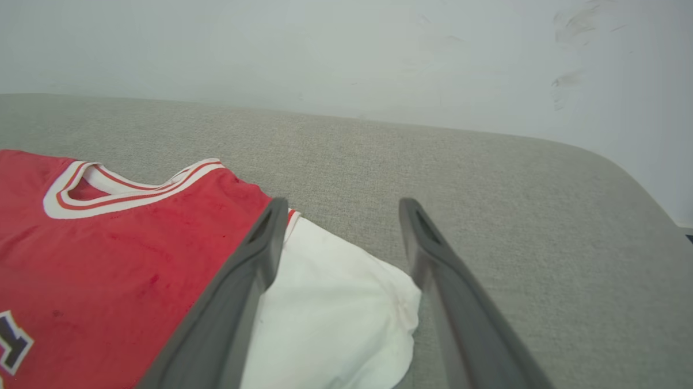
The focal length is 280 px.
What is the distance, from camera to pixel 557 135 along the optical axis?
0.55 metres

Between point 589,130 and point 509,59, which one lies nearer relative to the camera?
point 509,59

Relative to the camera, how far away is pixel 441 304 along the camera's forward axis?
0.07m

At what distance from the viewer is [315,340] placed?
0.502 ft

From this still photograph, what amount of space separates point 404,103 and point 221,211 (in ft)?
1.47

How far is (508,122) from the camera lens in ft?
1.78

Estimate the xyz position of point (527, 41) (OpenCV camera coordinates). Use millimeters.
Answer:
(295, -251, 450)

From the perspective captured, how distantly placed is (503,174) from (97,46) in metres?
0.80

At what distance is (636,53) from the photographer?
43.3 centimetres

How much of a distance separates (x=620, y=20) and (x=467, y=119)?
263mm

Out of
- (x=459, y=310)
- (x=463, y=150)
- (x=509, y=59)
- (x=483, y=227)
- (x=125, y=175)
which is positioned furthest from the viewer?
(x=509, y=59)

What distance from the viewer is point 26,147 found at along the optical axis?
0.29m

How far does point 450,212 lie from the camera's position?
24.4cm

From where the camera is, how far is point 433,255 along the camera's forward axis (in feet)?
0.27

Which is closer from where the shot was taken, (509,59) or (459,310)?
(459,310)

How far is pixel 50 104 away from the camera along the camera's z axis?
1.296ft

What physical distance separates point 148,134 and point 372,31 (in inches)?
14.93

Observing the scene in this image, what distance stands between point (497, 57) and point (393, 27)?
0.603ft

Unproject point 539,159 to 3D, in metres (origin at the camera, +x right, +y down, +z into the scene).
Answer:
(0.224, -0.041, 0.325)

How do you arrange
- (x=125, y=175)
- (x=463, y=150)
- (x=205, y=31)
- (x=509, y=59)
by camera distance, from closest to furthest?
(x=125, y=175) < (x=463, y=150) < (x=509, y=59) < (x=205, y=31)

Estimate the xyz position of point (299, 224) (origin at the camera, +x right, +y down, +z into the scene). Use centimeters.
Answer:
(-3.5, 2.2, 20.7)

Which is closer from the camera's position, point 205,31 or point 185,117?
point 185,117

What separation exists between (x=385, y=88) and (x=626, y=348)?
0.48 m
